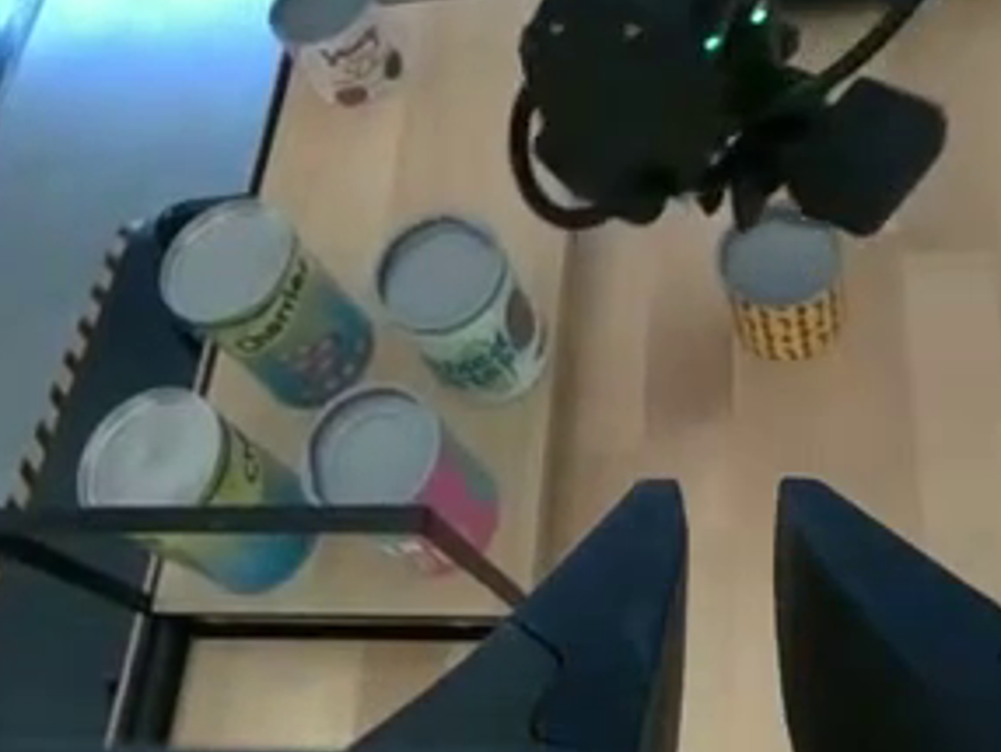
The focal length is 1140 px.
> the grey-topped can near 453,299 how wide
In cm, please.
5.6
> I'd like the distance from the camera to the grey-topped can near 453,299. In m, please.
0.521
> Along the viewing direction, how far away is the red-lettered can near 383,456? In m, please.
0.488
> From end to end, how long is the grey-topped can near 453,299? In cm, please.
10.0
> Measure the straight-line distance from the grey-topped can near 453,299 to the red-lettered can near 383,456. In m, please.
0.080
